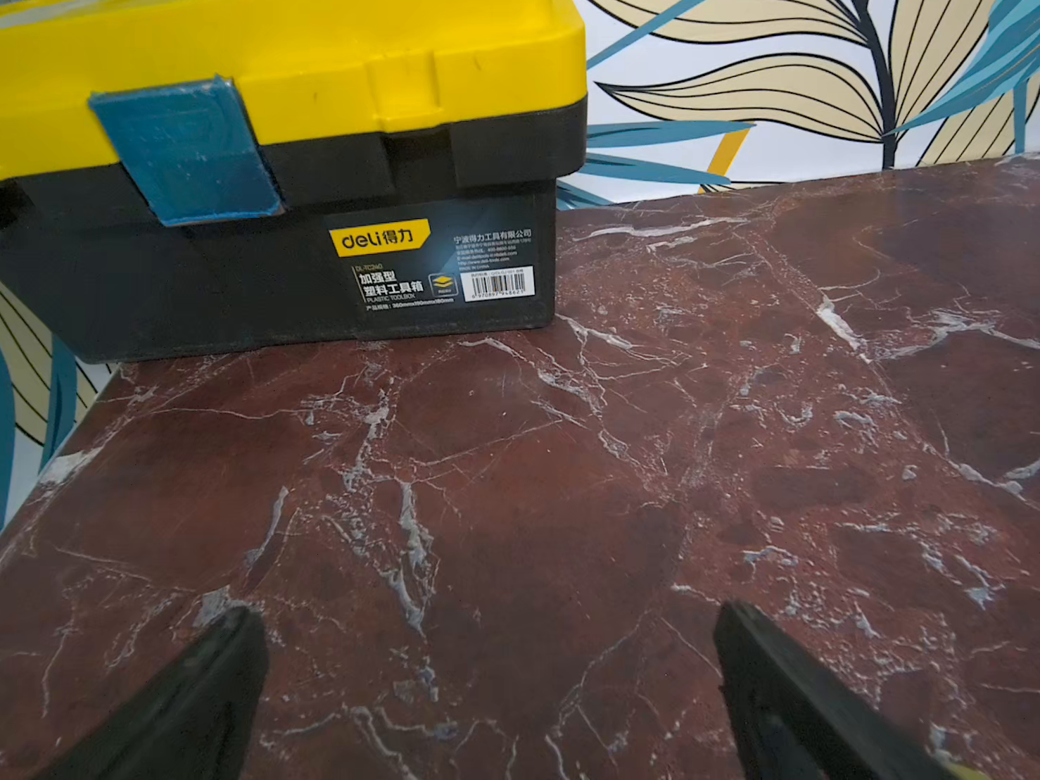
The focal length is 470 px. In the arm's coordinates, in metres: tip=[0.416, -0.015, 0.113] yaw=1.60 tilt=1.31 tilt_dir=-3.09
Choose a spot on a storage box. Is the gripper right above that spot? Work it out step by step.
Storage box: at (243, 156)
Going straight down, the gripper lands at: (515, 746)
Offset right in the image ≈ -0.107 m
Offset up in the image ≈ 0.177 m
Image right, in the arm's axes = (cos(yaw), sin(yaw)) = (cos(1.60), sin(1.60)) = (-0.029, 1.000)
Image up, in the arm's axes = (-sin(yaw), cos(yaw)) = (-1.000, -0.029)
Move = offset right × image right + offset up × image up = -0.107 × (-0.029, 1.000) + 0.177 × (-1.000, -0.029) = (-0.174, -0.112) m
Goal = tip + move = (0.416, -0.015) + (-0.174, -0.112) = (0.242, -0.127) m
Distance to move = √((-0.174)² + (-0.112)²) = 0.207 m
Lined up (within 0.02 m)? 0.207 ≥ 0.02, so no
